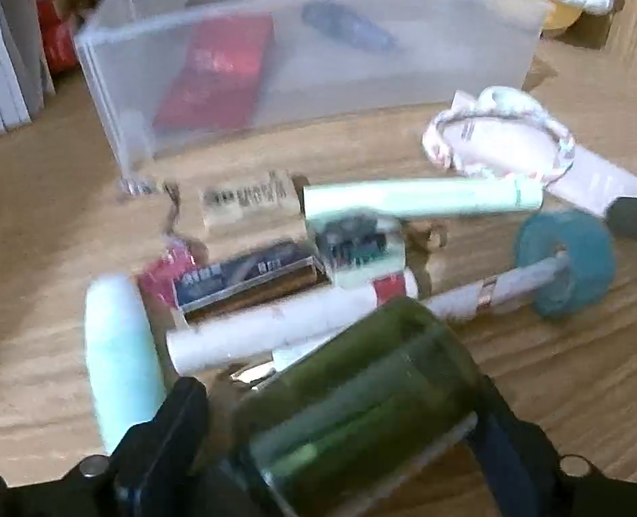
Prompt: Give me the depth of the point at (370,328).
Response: about 100 mm

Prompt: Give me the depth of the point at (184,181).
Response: about 193 mm

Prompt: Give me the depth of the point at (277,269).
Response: about 136 mm

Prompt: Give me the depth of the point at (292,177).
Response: about 193 mm

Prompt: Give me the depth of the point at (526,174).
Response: about 174 mm

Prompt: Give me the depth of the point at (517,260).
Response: about 150 mm

